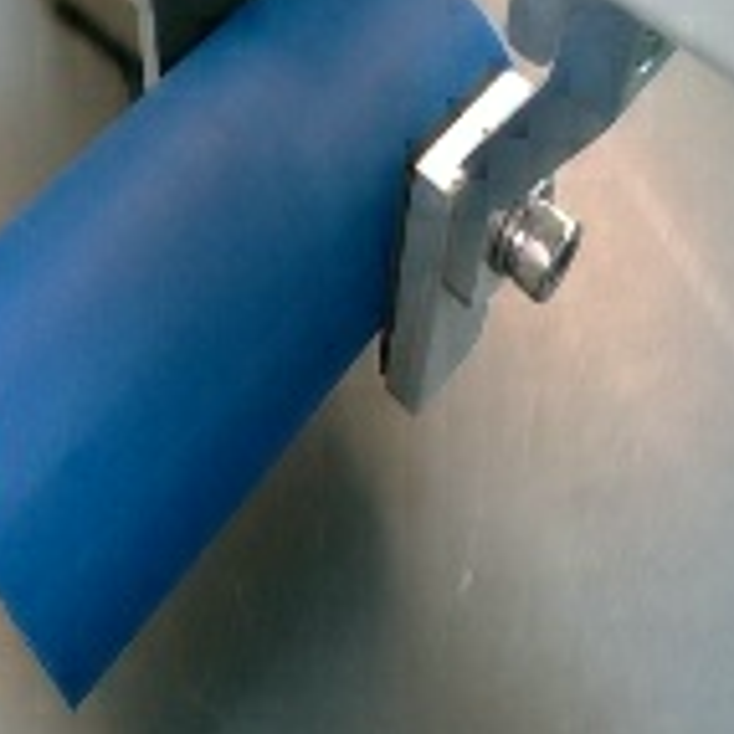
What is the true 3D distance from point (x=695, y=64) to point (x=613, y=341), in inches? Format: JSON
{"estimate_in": 3.2}

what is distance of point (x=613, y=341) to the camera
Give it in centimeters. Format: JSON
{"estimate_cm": 18.7}

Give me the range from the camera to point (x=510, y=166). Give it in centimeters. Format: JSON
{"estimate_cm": 11.7}

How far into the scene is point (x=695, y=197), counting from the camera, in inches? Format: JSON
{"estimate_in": 8.2}

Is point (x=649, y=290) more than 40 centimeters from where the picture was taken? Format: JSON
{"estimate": false}

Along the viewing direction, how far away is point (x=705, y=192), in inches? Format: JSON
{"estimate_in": 8.2}

